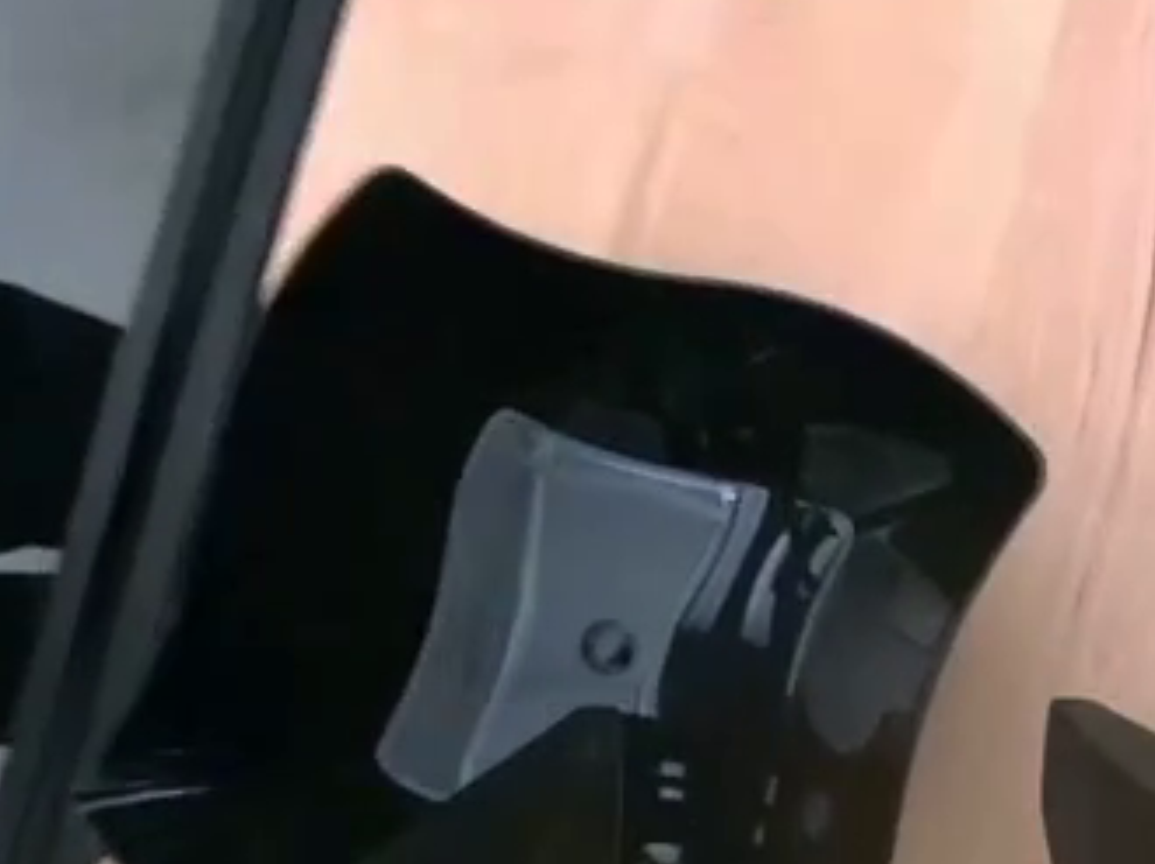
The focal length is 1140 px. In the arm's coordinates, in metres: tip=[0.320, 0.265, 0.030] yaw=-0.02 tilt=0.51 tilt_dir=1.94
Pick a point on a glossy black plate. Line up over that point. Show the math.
Glossy black plate: at (638, 620)
Going straight down, the gripper lands at: (868, 740)
Offset right in the image ≈ -0.030 m
Offset up in the image ≈ 0.014 m
Image right, in the arm's axes = (cos(yaw), sin(yaw)) = (cos(-0.02), sin(-0.02)) = (1.000, -0.020)
Image up, in the arm's axes = (-sin(yaw), cos(yaw)) = (0.020, 1.000)
Move = offset right × image right + offset up × image up = -0.030 × (1.000, -0.020) + 0.014 × (0.020, 1.000) = (-0.030, 0.015) m
Goal = tip + move = (0.320, 0.265) + (-0.030, 0.015) = (0.290, 0.280) m
Length of the move = √((-0.030)² + 0.015²) = 0.034 m
Lined up already (within 0.02 m)? 0.034 ≥ 0.02, so no
